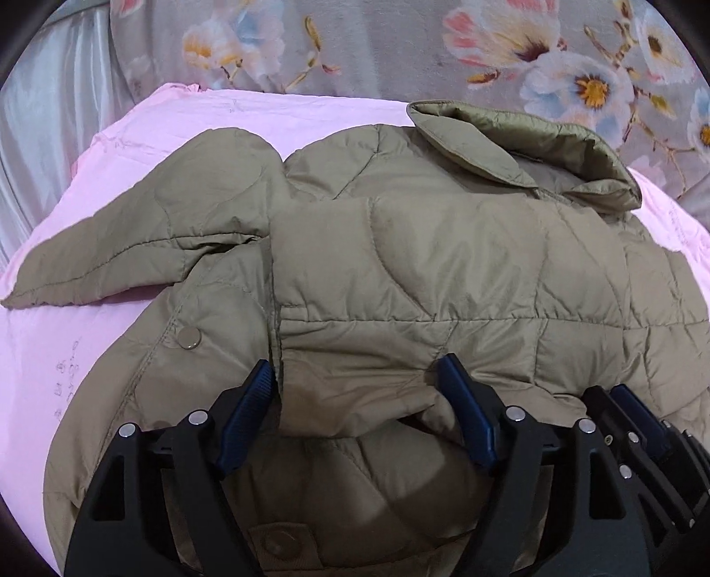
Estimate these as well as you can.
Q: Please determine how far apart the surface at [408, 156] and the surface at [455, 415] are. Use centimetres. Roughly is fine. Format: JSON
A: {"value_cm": 21}
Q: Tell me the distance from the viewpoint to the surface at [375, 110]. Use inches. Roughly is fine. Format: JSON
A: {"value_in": 13}
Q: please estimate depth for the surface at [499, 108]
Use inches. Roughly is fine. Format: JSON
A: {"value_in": 13}
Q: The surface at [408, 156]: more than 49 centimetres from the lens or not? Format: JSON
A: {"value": false}
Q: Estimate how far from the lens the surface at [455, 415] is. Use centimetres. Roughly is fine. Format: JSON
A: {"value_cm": 9}
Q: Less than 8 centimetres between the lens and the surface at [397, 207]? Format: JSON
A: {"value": false}
